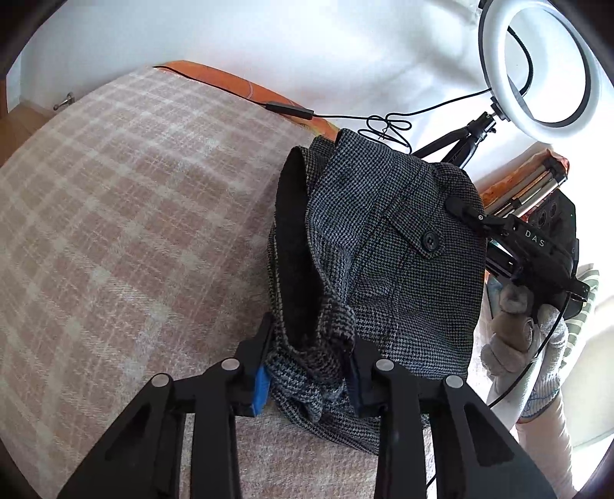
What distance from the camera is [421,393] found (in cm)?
6.4

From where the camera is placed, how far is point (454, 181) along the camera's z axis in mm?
169

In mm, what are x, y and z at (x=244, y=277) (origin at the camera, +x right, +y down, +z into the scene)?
(-42, 13, 157)

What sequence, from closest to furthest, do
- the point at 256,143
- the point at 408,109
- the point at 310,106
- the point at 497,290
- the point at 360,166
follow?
the point at 360,166
the point at 256,143
the point at 408,109
the point at 310,106
the point at 497,290

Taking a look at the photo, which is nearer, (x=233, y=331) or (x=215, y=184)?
(x=233, y=331)

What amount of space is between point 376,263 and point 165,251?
5.66 inches

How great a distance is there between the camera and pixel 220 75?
29.0cm

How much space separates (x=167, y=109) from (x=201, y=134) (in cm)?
6.6

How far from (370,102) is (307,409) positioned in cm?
40.8

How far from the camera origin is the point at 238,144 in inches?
8.41

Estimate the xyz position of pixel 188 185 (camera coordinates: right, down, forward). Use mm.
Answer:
(-94, -59, 165)

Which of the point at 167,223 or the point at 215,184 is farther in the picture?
the point at 215,184

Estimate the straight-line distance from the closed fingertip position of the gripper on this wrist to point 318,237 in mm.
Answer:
52

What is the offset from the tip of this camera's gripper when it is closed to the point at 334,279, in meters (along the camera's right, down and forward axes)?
(0.017, -0.023, 0.002)

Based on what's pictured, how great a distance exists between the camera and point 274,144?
240mm

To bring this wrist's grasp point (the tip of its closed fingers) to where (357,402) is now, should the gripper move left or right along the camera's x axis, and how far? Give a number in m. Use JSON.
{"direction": "right", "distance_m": 0.017}

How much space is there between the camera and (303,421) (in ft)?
0.347

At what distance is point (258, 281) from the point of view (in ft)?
0.528

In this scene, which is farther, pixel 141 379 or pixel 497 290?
pixel 497 290

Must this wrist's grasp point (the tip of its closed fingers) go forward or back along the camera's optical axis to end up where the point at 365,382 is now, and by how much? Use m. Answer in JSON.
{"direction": "back", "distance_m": 0.059}

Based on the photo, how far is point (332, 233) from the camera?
0.508 feet

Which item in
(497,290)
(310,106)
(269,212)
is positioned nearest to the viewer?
(269,212)

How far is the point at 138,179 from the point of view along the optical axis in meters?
0.144

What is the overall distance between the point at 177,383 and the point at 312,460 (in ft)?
0.379

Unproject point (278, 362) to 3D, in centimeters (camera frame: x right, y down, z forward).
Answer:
(-1.2, 4.3, 9.0)

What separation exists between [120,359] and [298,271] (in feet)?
0.385

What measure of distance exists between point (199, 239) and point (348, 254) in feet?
0.336
